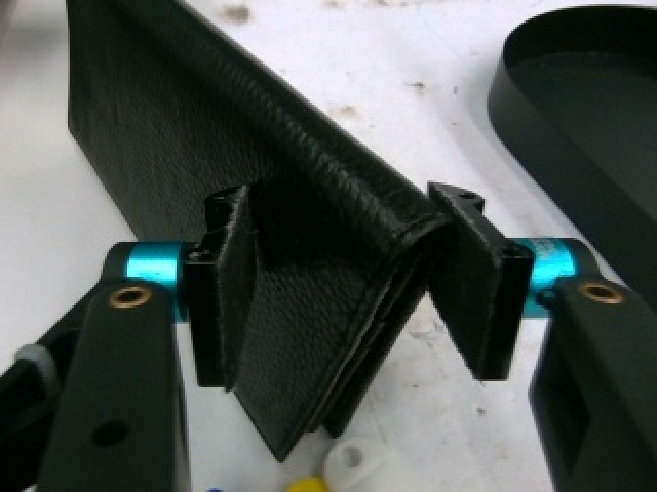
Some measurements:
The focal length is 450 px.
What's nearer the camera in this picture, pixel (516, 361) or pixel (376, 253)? pixel (376, 253)
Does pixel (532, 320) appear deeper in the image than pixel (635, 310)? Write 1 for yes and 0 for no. 1
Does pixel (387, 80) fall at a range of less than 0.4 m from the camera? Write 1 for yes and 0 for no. 1
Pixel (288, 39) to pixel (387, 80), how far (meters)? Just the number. 0.083
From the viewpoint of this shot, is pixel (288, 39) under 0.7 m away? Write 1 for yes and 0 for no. 1
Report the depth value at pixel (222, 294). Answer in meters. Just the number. 0.075
